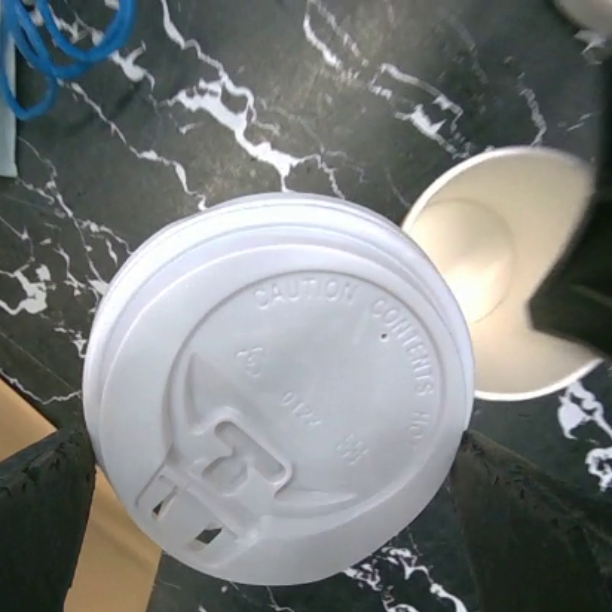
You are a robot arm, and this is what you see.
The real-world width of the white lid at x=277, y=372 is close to 7.8 cm.
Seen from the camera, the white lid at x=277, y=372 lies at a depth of 12.8 cm.
